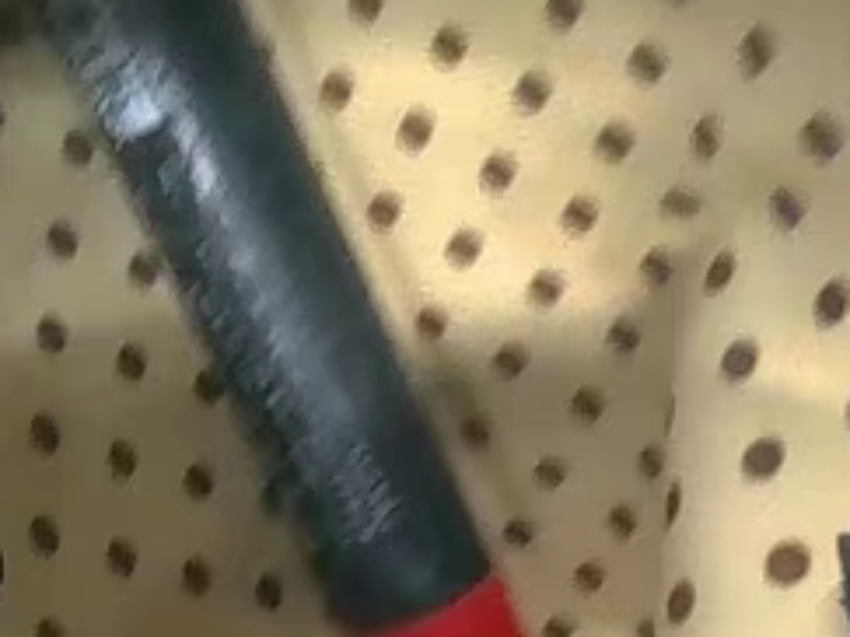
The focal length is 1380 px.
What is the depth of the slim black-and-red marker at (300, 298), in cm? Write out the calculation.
Physical size ≈ 1.7 cm
Opposite edges: (203, 341), (363, 271)
Size in pixels = sqrt((363 - 203)^2 + (341 - 271)^2) = 175 px
Depth = focal length * physical size / size in pixels = 1380 * 1.7 / 175 = 13.4 cm
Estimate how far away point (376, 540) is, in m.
0.141
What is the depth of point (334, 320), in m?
0.137
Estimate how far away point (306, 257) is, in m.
0.135
